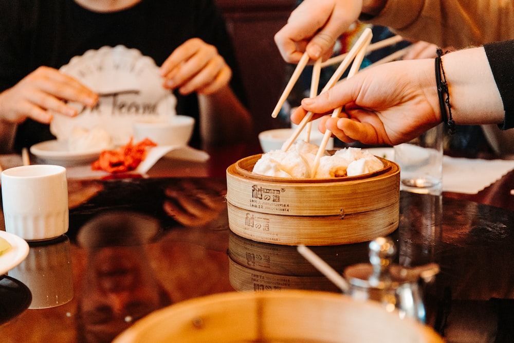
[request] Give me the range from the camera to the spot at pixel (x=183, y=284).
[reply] 0.689 metres
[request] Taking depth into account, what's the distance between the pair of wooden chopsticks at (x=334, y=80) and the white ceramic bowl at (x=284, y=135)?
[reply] 0.372 metres
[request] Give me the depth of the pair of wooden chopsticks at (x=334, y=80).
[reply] 0.874 metres
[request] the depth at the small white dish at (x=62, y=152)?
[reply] 1.175 metres
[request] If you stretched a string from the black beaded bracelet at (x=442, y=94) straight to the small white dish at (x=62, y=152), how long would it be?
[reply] 0.558 metres
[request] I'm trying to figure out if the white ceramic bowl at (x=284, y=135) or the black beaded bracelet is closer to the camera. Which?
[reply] The black beaded bracelet
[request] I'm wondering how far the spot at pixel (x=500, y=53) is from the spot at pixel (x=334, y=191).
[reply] 0.210 metres
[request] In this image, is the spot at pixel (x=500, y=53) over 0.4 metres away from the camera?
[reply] Yes
